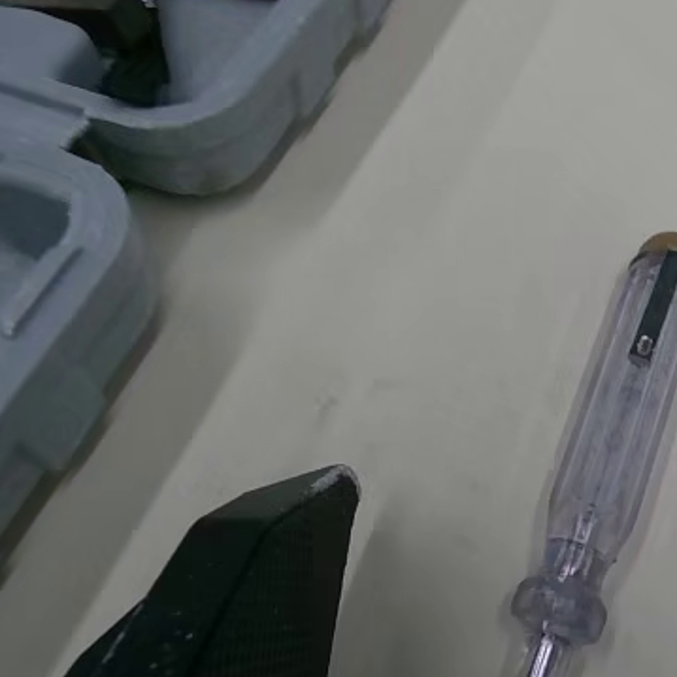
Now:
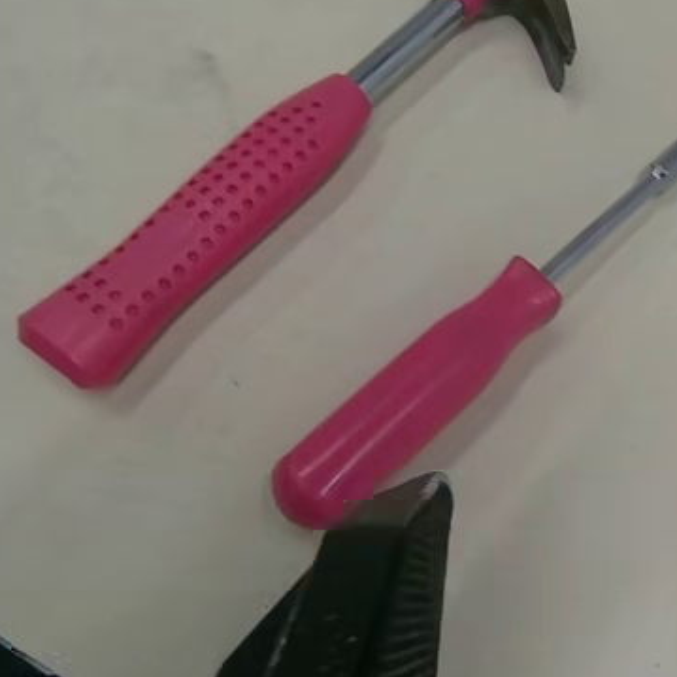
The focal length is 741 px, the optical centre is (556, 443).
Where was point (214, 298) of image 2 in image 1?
out of view
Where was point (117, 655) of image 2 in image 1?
out of view
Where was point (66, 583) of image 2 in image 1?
out of view
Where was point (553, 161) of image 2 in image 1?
out of view
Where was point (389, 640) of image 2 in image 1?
on the gripper
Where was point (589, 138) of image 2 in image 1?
out of view
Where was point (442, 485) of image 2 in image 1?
on the gripper
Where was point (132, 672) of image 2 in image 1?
out of view
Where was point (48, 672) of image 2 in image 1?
out of view
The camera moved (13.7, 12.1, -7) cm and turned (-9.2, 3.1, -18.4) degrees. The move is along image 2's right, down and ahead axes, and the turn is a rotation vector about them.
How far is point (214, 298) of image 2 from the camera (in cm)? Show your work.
In image 1: out of view, so can't triangulate
Depth ~ 17.8 cm
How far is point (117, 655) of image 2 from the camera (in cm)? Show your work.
In image 1: out of view, so can't triangulate
Depth ~ 15.6 cm
